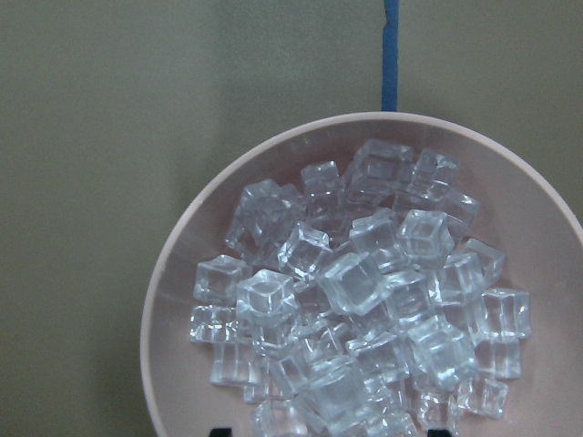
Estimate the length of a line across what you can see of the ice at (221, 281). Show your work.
Physical size ≈ 2.6 cm
Endpoints: (217, 304), (227, 255)
Size in pixels = sqrt((227 - 217)^2 + (304 - 255)^2) = 50 px
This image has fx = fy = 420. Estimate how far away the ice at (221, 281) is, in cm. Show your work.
Depth = focal length * physical size / size in pixels = 420 * 2.6 / 50 = 21.8 cm
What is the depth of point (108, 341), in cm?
27.7
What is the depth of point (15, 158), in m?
0.27
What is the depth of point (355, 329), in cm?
22.1
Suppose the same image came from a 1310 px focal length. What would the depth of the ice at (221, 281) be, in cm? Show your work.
Depth = focal length * physical size / size in pixels = 1310 * 2.6 / 50 = 68.1 cm
